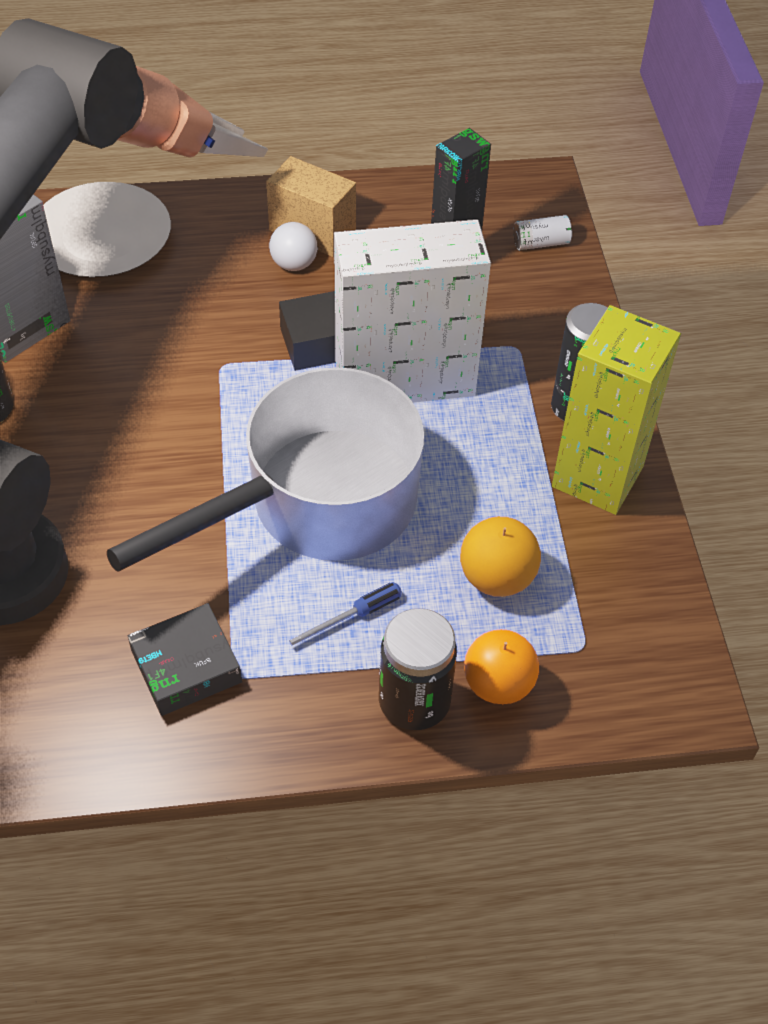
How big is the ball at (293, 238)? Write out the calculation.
Actual size ≈ 5.3 cm
Opposite edges: (293, 222), (293, 270)
Apparent size = 270 − 222 = 48 px
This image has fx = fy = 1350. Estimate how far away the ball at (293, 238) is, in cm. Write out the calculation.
Depth = focal length × actual size ÷ apparent size = 1350 × 5.3 ÷ 48 = 149.1 cm
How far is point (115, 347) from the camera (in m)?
1.48
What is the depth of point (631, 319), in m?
1.24
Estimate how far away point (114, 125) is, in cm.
122.8
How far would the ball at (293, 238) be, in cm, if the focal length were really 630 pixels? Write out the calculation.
Depth = focal length × actual size ÷ apparent size = 630 × 5.3 ÷ 48 = 69.6 cm
